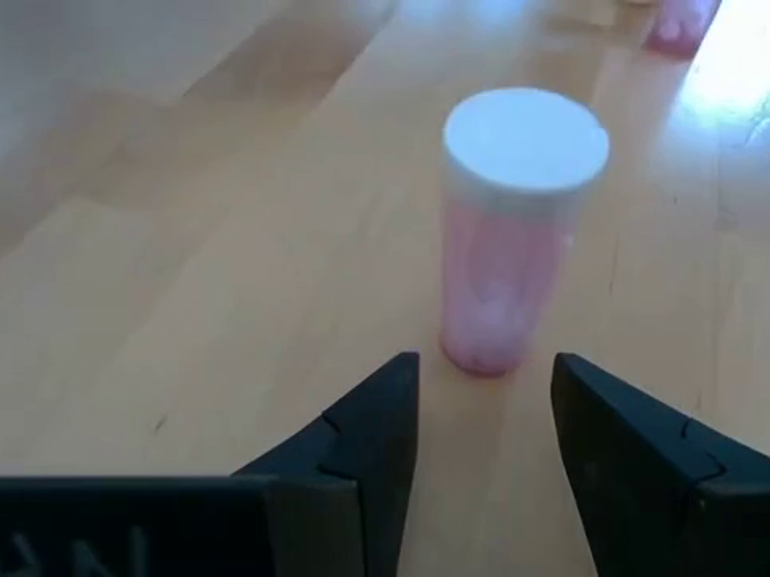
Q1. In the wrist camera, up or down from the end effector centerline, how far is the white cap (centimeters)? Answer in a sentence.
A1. The TCP, moving up or down in the tool frame to center on the white cap, needs to go 5.0 centimetres up.

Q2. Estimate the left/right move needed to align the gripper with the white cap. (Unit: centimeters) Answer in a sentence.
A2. To be in line with the white cap, the fingertips should slide 0.4 centimetres to the right.

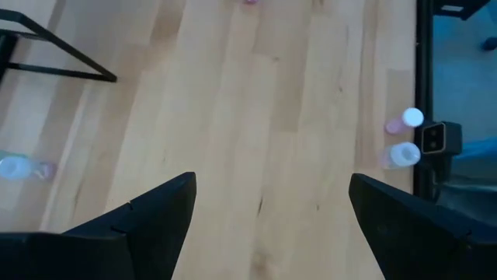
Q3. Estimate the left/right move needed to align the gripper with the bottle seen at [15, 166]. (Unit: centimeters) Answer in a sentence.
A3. To be in line with the bottle seen at [15, 166], the fingertips should slide 33.8 centimetres to the left.

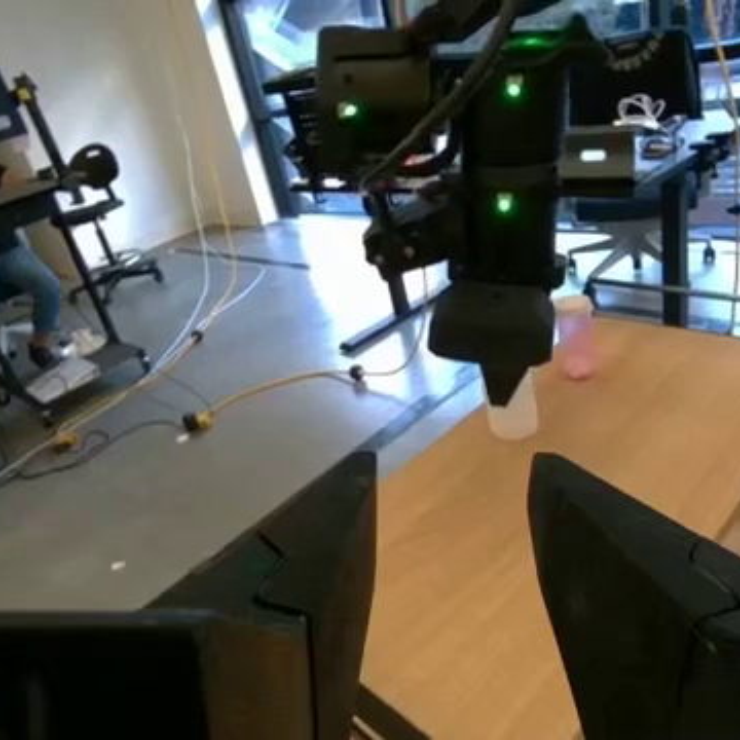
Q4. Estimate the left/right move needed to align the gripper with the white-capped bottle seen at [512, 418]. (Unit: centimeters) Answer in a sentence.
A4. To be in line with the white-capped bottle seen at [512, 418], the fingertips should slide 7.0 centimetres to the right.

